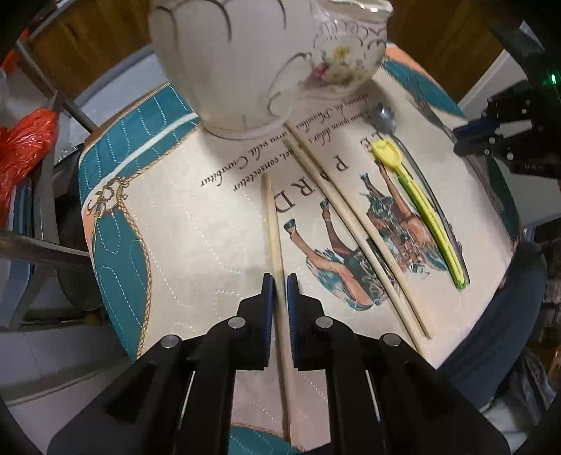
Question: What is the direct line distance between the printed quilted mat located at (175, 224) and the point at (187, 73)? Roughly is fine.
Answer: 0.09 m

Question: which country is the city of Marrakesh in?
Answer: Morocco

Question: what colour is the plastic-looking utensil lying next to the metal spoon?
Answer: bright yellow-green

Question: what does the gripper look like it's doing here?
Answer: It seems to be picking up or placing a thin wooden stick on the mat.

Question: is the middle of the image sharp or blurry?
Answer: fairly sharp

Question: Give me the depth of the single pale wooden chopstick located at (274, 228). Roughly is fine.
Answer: 0.14 m

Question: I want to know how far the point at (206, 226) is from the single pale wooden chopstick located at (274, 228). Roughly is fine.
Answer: 0.04 m

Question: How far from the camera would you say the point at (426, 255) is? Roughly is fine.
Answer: 0.13 m

